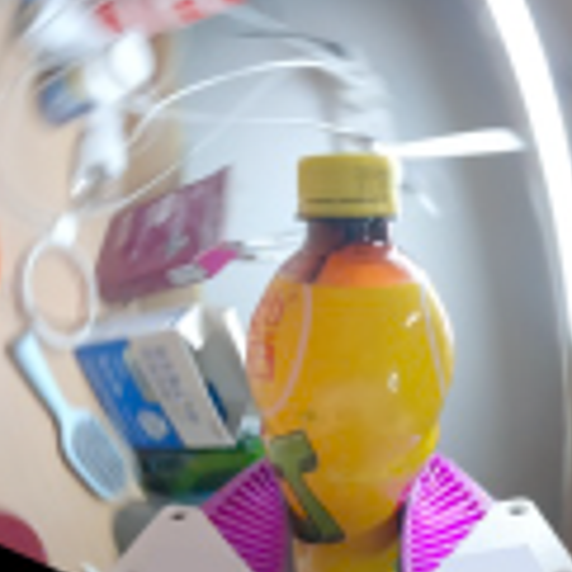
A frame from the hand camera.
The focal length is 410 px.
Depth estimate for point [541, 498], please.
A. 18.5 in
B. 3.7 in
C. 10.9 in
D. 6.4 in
A

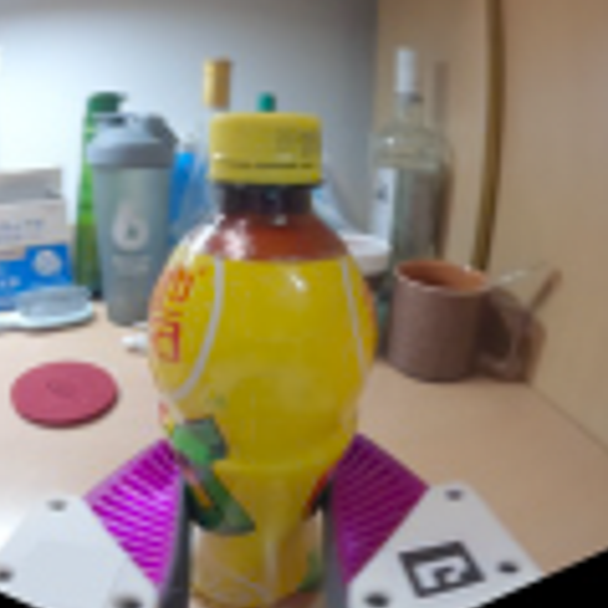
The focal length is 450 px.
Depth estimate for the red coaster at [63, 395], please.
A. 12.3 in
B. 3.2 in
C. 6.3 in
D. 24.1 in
A

